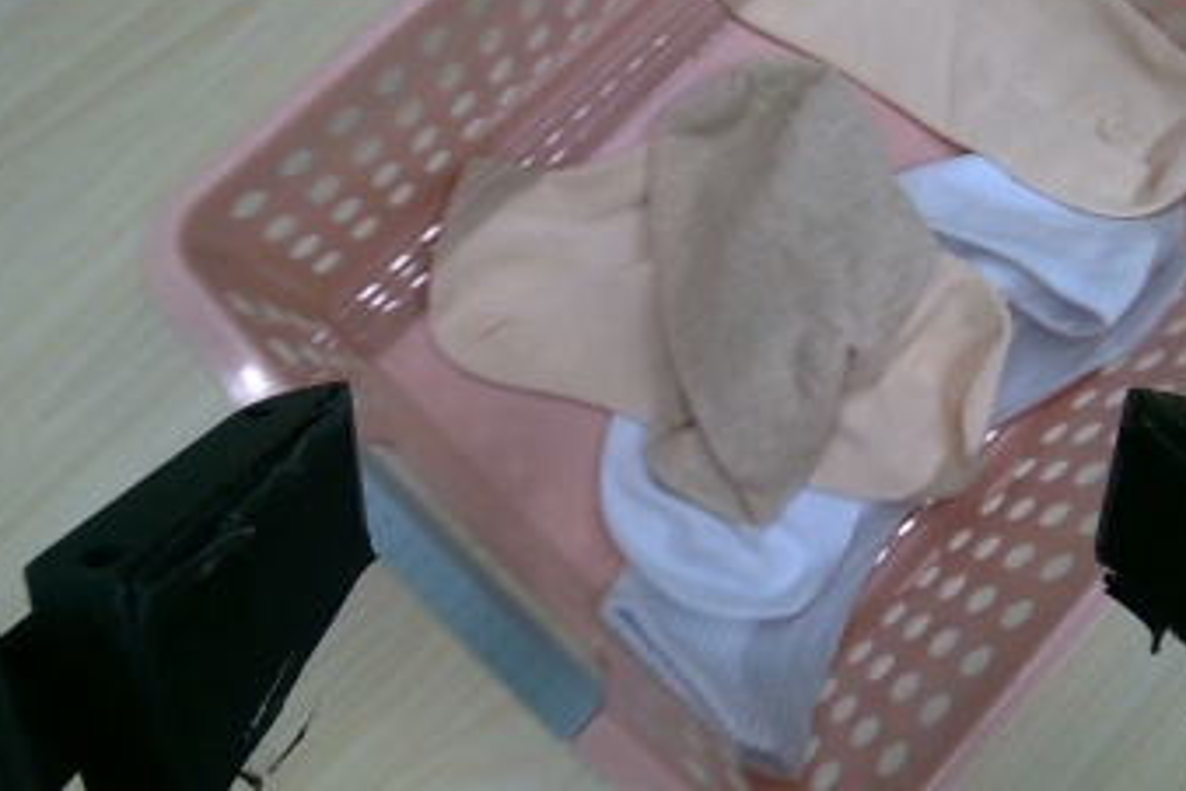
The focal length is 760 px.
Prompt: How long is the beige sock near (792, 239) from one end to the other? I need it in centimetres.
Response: 13.0 centimeters, roughly.

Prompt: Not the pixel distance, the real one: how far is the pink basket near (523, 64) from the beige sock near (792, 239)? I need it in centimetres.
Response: Best guess: 9.7 centimeters.

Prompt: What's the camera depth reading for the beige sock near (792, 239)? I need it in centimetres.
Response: Roughly 21.6 centimeters.

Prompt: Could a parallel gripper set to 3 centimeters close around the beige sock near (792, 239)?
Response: No

